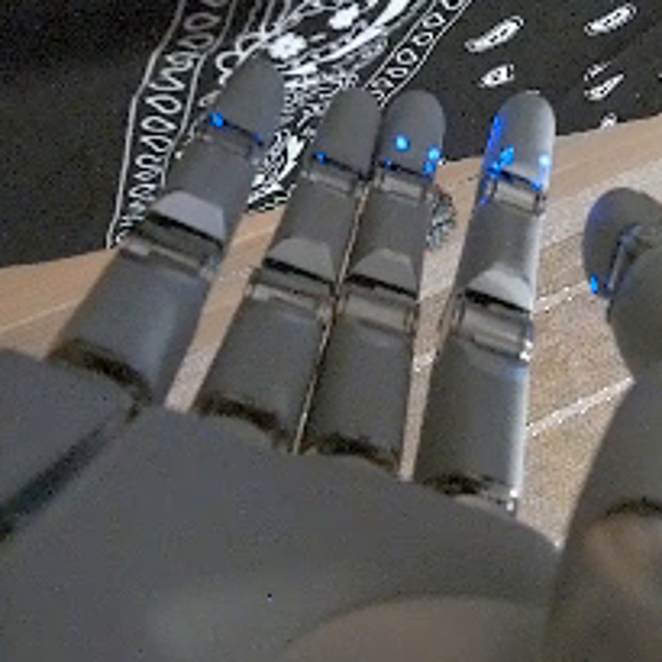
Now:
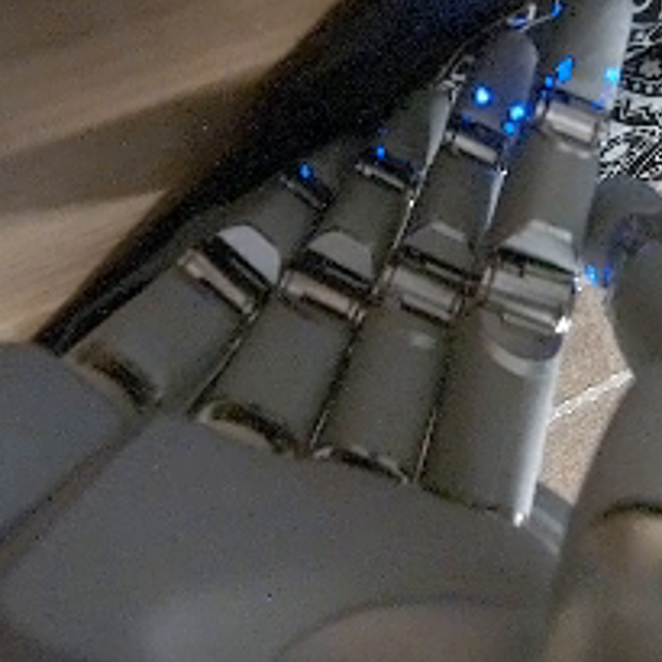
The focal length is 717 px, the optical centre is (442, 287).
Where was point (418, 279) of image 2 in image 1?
moved
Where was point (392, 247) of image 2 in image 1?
moved
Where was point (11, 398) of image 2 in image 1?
on the gripper
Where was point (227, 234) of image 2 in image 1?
moved
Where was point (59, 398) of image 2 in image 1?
on the gripper
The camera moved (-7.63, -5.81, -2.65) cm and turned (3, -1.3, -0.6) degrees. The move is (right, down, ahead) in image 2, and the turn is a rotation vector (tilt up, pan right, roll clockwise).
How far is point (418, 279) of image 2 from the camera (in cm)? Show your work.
Same point in image 1: it moved, so can't triangulate
Estimated depth ≈ 10.4 cm
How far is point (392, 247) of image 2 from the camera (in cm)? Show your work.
Same point in image 1: it moved, so can't triangulate
Estimated depth ≈ 10.8 cm
